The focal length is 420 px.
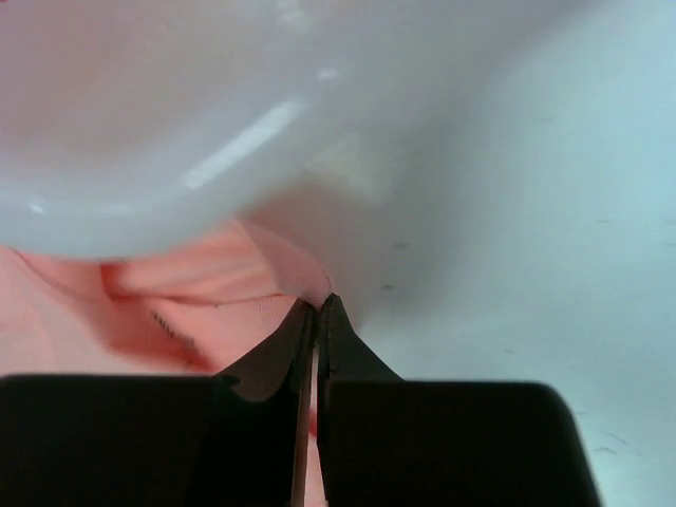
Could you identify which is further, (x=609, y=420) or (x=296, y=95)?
(x=609, y=420)

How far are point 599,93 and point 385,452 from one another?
0.556 feet

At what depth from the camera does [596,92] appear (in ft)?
0.494

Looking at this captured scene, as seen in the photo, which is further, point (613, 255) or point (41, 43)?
point (613, 255)

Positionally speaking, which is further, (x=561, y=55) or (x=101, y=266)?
(x=101, y=266)

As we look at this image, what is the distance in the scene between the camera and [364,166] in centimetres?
16.5

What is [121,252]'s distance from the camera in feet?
0.564

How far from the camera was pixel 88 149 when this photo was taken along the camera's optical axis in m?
0.164

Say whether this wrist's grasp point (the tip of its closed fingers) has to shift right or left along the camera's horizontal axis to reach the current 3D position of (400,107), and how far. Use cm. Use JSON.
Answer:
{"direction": "right", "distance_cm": 3.0}

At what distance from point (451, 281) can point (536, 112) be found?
0.256 feet

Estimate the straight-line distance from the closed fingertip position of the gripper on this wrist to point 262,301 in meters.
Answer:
0.037

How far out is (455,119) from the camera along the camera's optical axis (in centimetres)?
15.6

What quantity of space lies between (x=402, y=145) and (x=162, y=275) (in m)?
0.111

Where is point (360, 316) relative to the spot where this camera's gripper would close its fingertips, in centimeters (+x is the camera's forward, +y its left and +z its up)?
(5.2, -1.7, -1.1)

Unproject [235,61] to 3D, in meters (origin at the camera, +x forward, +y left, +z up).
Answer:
(0.146, 0.037, 0.071)

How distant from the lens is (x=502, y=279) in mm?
190

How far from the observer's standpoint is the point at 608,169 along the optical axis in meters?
0.164

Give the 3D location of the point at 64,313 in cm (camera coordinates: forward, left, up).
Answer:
(18.0, 12.0, -2.3)

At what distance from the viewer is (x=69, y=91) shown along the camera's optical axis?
0.497ft

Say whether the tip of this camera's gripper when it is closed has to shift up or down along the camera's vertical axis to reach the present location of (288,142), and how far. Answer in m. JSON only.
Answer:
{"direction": "up", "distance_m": 0.062}

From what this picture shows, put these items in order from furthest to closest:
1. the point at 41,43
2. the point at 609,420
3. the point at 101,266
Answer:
the point at 609,420 → the point at 101,266 → the point at 41,43

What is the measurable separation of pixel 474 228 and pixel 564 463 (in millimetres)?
156

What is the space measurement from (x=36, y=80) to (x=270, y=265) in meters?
0.109

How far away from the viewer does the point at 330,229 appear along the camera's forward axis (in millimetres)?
178

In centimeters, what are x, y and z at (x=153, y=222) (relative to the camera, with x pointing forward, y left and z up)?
(17.1, 7.6, 1.6)

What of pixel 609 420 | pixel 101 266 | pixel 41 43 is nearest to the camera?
pixel 41 43

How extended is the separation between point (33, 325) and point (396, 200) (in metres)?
0.174
